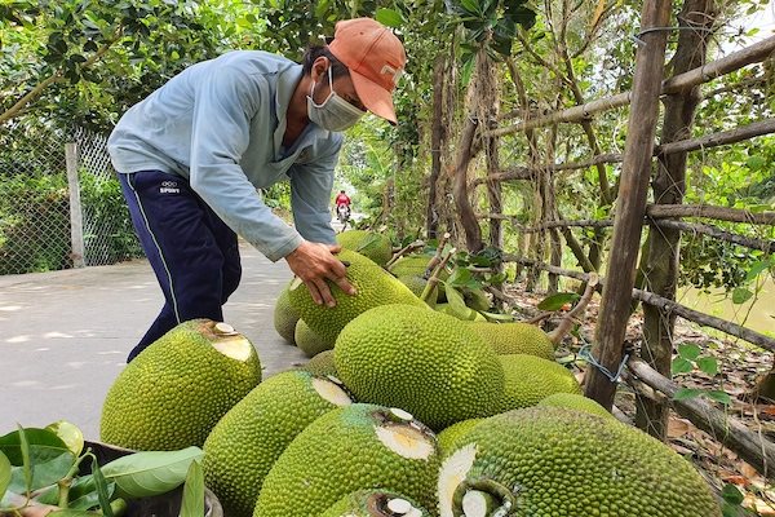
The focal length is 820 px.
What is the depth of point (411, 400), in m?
1.53
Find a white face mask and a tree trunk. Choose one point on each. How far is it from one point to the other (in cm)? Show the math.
White face mask: pixel (332, 110), depth ≈ 209.2 cm
Tree trunk: pixel (470, 150), depth ≈ 340.2 cm
Difference across the image ≈ 49.4 cm
Depth difference = 340.2 - 209.2 = 131.0 cm
Distance = √(difference across the image² + depth difference²) = √(49.4² + 131.0²) = 140.0 cm
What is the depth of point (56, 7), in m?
4.12
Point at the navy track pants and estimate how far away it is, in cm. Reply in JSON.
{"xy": [181, 250], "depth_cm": 209.2}
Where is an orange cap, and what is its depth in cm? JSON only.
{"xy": [371, 62], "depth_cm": 199.6}
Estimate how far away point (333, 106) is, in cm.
207.9
